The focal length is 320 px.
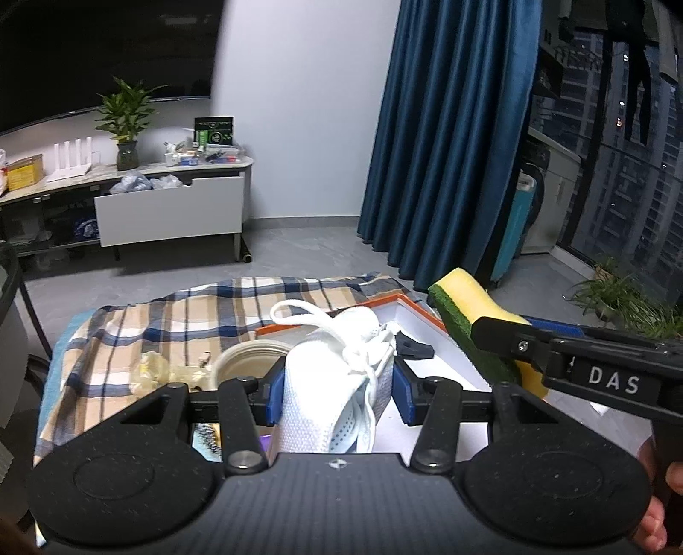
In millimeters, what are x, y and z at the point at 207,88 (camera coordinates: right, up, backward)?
(-625, 949, -1178)

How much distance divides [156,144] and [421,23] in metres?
1.406

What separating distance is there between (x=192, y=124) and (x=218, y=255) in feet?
2.213

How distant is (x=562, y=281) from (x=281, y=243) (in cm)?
191.5

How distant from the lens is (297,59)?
1.292 m

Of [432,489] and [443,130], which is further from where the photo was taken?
[443,130]

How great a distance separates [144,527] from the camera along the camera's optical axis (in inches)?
1.43

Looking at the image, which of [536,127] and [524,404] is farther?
[536,127]

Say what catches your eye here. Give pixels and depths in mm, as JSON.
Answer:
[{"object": "box", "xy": [439, 341], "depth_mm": 422}, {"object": "white shoe", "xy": [324, 384], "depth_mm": 114}]

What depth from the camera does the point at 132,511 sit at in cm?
3.9

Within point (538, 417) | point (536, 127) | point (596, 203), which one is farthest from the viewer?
point (536, 127)

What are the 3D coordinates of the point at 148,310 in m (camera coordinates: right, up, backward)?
(-0.297, -0.030, -0.429)

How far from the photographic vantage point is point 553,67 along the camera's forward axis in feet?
5.539

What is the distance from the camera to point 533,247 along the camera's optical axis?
213.5cm

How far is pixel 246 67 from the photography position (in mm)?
1230

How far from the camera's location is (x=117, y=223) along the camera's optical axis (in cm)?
97.0

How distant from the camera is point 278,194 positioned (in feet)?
5.560

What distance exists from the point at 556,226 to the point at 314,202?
193.4cm
